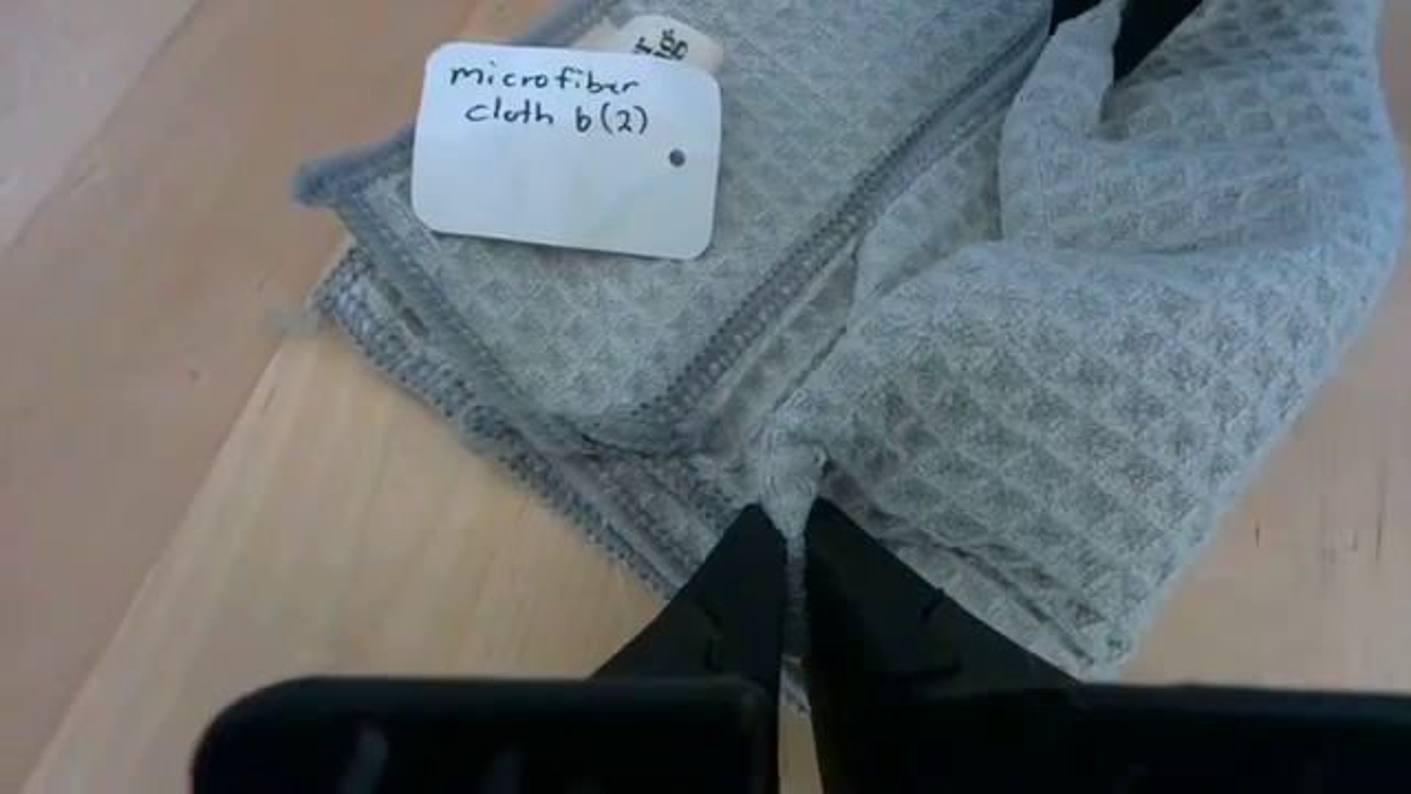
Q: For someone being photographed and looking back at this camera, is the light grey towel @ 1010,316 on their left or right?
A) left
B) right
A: A
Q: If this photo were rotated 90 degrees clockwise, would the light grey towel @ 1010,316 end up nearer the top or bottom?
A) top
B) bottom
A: B
